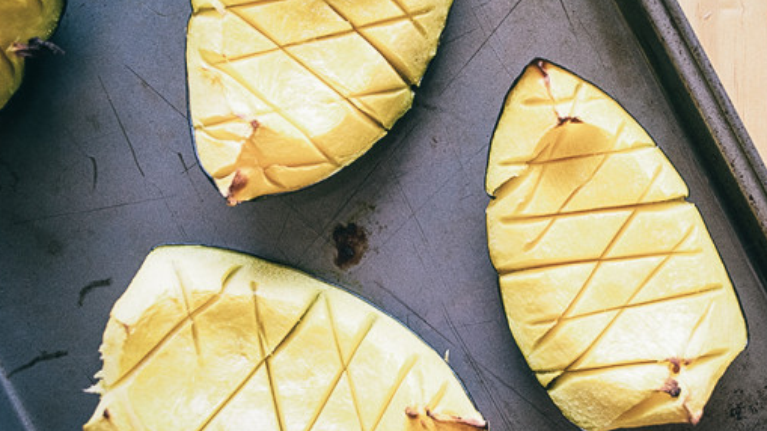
Input: I'd like the distance from the camera to the squash piece at pan edge @ x=262, y=394. No need to be exact.
Output: Roughly 26 cm.
